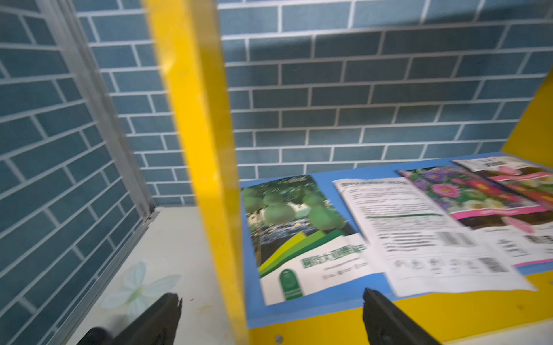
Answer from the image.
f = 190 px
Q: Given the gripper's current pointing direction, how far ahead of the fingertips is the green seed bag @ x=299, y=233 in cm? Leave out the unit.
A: 10.0
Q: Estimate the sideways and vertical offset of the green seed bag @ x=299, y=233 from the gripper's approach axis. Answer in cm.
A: right by 3.1; down by 4.8
